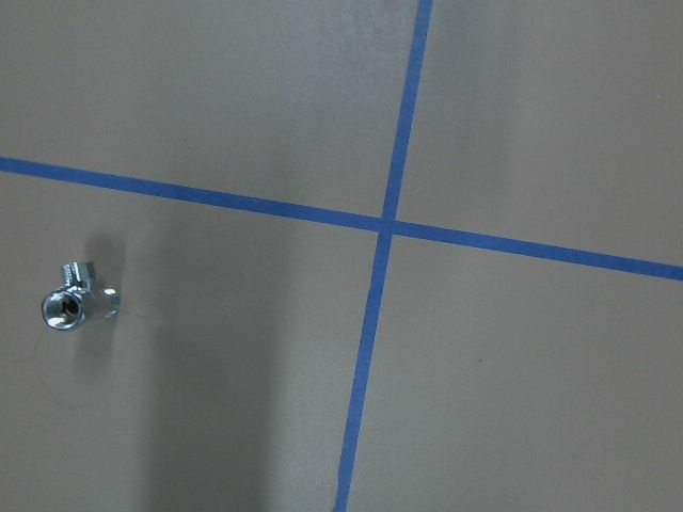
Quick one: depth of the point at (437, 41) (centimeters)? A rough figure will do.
That's 35 centimeters.
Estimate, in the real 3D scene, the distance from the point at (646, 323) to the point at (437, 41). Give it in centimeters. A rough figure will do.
Estimated: 26 centimeters.
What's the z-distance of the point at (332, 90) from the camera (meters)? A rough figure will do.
About 0.35 meters from the camera.
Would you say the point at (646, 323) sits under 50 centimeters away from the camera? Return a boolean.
True
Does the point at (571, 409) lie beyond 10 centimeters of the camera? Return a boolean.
True
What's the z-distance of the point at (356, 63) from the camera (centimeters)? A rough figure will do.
Depth: 35 centimeters.
